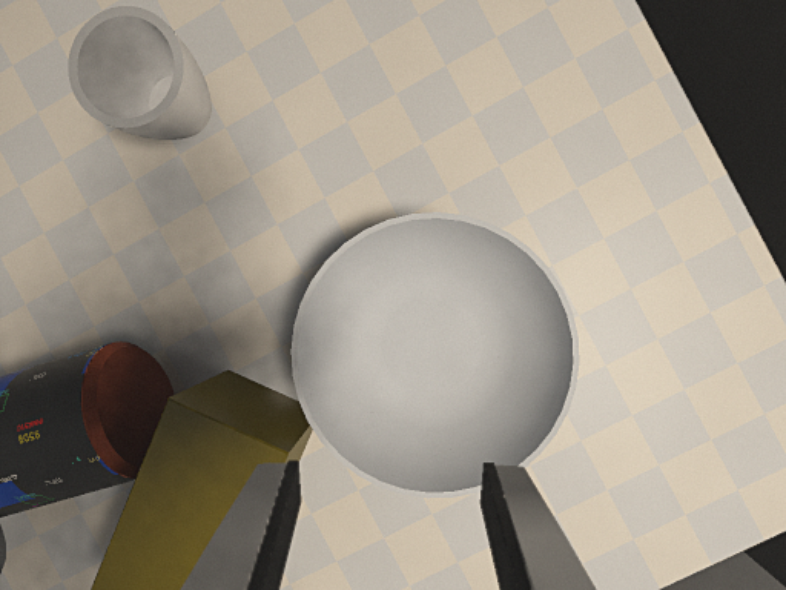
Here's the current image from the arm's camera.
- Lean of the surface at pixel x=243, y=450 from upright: 90 deg
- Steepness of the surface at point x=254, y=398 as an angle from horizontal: 90 deg
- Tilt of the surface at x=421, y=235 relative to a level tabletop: 59 deg
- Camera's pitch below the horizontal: 86 deg
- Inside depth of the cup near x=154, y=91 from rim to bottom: 48 mm
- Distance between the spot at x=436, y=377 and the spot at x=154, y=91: 236 mm
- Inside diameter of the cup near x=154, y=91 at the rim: 49 mm
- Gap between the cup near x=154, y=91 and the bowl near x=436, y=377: 105 mm
